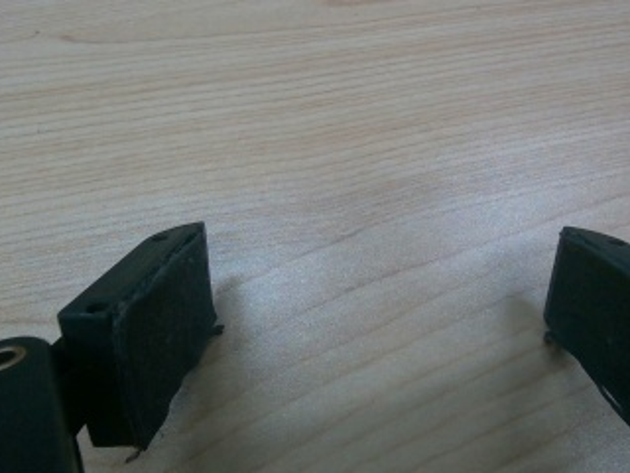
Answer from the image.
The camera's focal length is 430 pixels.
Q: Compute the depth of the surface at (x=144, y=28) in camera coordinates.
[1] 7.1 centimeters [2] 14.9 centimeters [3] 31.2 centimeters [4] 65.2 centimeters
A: 2
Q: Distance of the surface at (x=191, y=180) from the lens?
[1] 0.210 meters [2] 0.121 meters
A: 2
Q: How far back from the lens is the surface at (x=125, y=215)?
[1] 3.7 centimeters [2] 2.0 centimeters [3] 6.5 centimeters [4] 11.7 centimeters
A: 4
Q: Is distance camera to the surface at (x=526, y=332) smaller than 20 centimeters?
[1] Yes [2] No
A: 1
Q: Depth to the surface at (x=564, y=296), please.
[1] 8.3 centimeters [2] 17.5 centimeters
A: 1
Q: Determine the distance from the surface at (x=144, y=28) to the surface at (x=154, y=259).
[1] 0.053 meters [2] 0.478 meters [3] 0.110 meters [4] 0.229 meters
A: 3
